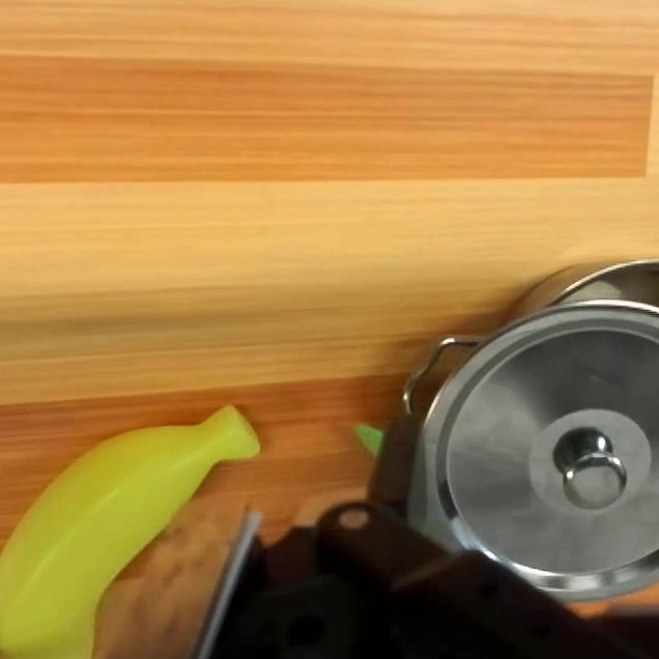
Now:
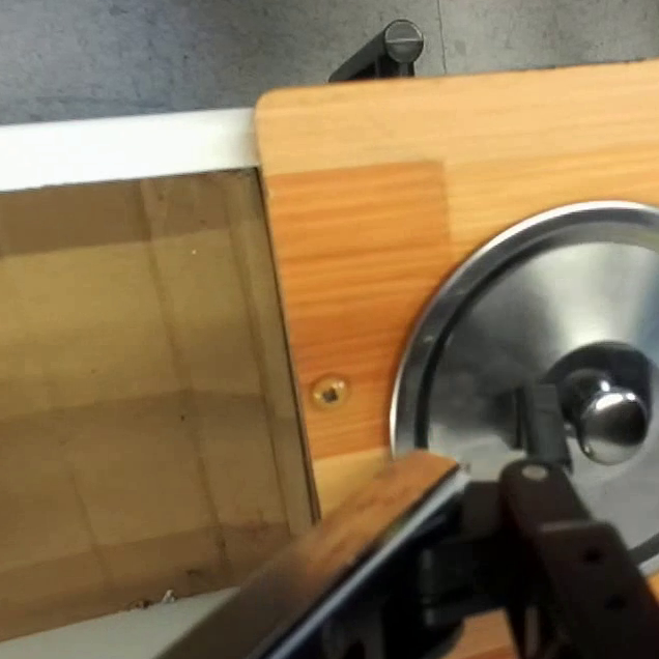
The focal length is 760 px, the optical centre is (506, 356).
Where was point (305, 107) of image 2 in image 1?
out of view
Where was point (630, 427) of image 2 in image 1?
on the gripper
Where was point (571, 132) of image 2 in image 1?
out of view
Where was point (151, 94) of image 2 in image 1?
out of view
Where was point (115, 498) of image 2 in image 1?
out of view
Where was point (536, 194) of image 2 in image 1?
out of view
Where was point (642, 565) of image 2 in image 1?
on the gripper
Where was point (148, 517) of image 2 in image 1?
out of view
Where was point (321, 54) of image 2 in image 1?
out of view
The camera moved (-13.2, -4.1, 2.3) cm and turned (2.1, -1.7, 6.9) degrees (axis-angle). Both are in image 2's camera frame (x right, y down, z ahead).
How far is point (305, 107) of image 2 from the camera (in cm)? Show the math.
In image 1: out of view, so can't triangulate
Depth by eye ≈ 15.3 cm
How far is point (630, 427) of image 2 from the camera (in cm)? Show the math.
In image 1: it moves with the camera, so can't triangulate
Depth by eye ≈ 14.8 cm
